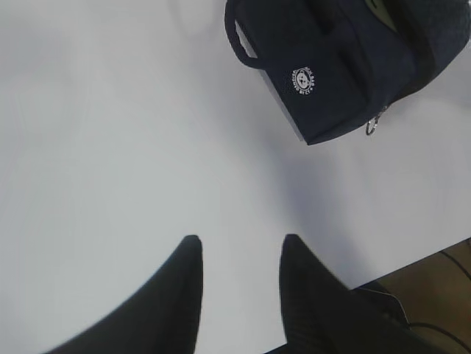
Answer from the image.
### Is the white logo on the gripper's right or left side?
right

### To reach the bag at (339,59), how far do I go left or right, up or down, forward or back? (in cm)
9.8 centimeters to the right, 4.4 centimeters up and 27.2 centimeters forward

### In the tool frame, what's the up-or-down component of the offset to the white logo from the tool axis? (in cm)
2.0 centimeters up

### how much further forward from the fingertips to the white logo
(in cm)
about 32.8 centimeters

